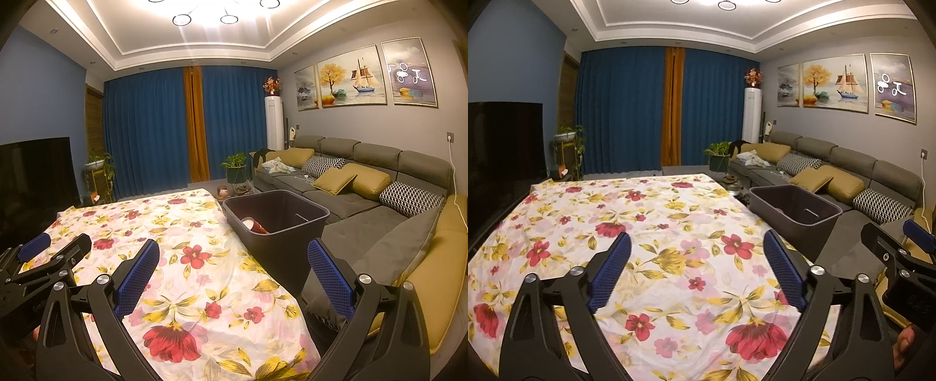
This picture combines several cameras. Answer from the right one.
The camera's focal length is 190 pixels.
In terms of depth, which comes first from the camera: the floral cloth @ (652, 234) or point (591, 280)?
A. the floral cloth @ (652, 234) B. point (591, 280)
B
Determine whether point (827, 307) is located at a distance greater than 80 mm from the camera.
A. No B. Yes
A
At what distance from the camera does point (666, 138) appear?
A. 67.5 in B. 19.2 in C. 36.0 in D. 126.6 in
D
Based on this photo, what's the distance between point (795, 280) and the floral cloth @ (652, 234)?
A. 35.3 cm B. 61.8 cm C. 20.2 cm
A
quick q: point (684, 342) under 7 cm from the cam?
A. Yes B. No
B
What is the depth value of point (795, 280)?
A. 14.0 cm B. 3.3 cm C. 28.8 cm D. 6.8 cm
D
